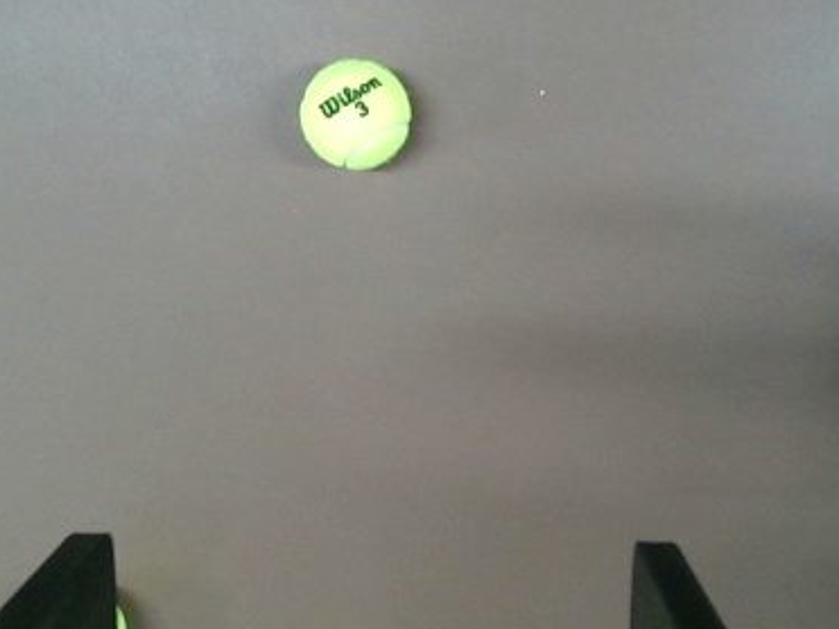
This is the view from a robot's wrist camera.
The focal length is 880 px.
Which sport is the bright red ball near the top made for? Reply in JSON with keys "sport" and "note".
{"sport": "tennis", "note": "The ball near the top is yellow-green, not red."}
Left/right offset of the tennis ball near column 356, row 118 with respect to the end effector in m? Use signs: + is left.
+0.034
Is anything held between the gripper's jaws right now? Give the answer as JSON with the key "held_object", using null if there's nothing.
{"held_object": null}
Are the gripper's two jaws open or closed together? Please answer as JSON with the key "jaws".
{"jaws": "open"}
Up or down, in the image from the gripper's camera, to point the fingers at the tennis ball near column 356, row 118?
up
